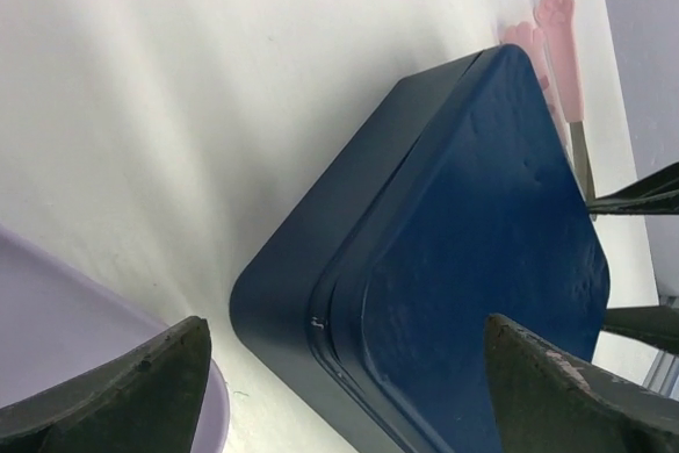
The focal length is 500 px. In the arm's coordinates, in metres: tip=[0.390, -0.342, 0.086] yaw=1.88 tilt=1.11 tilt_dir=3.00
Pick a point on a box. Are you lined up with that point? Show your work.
Box: pixel (456, 295)
Spot straight below the gripper: (285, 319)
Gap right in the image ≈ 0.066 m
Gap up in the image ≈ 0.007 m
Image right, in the arm's axes = (cos(yaw), sin(yaw)) = (cos(1.88), sin(1.88)) = (-0.304, 0.953)
Image up, in the arm's axes = (-sin(yaw), cos(yaw)) = (-0.953, -0.304)
Move = gap right · image right + gap up · image up = 0.066 · (-0.304, 0.953) + 0.007 · (-0.953, -0.304) = (-0.027, 0.061) m
Goal = tip + move = (0.390, -0.342) + (-0.027, 0.061) = (0.363, -0.281) m
Length of the move = √((-0.027)² + 0.061²) = 0.067 m
Lined up (within 0.02 m)? 0.067 ≥ 0.02, so no
